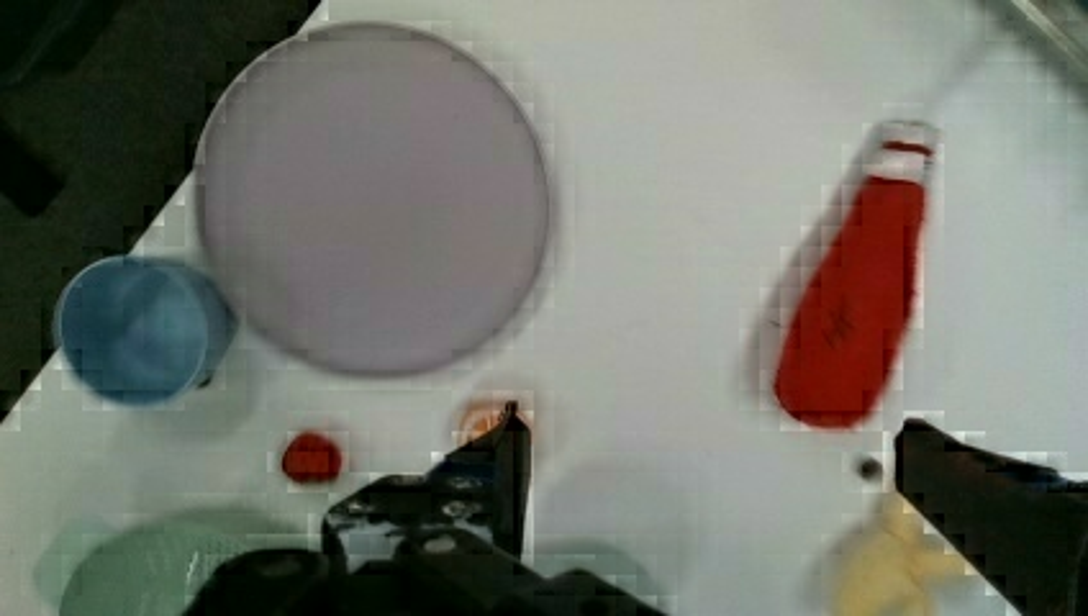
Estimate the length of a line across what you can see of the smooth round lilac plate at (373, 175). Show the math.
Real span ≈ 22.3 cm
Opposite edges: (198, 198), (547, 198)
Span in pixels = 547 − 198 = 349 px
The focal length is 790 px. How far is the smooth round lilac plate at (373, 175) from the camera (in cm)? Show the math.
Depth = focal length × real span / span in pixels = 790 × 22.3 / 349 = 50.5 cm
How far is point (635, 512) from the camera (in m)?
0.517
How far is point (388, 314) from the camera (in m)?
0.510
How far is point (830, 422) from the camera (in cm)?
51.3
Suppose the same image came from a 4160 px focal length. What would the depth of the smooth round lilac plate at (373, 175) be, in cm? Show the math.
Depth = focal length × real span / span in pixels = 4160 × 22.3 / 349 = 265.8 cm
